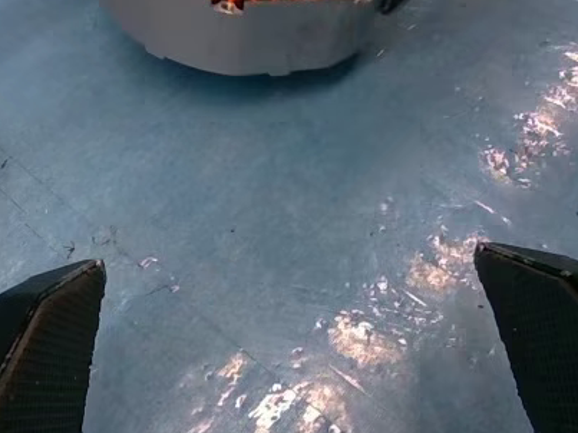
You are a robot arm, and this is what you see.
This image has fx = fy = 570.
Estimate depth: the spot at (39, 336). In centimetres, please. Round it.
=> 7 centimetres.
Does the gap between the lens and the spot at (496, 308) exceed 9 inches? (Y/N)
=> N.
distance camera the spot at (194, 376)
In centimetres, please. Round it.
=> 12 centimetres.
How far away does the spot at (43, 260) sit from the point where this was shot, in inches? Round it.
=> 5 inches.
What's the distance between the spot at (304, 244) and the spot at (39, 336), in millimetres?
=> 79 millimetres.
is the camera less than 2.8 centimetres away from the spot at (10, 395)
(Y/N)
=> N.
